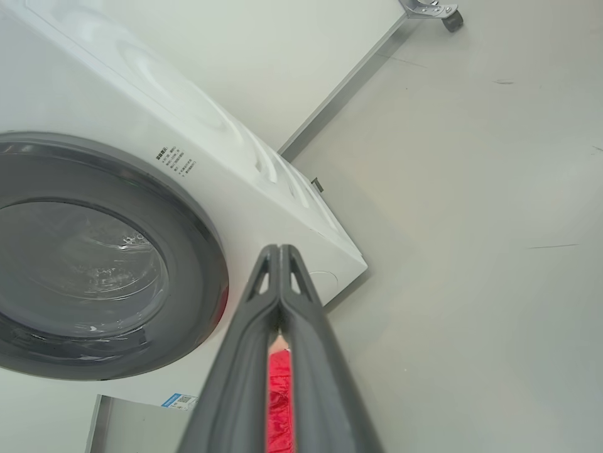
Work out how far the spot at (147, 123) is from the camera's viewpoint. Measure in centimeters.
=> About 38.4 cm.
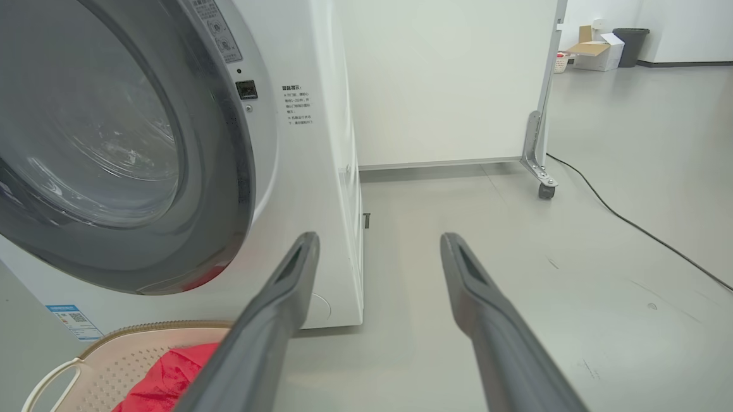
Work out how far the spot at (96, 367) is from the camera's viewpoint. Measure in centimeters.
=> About 44.4 cm.
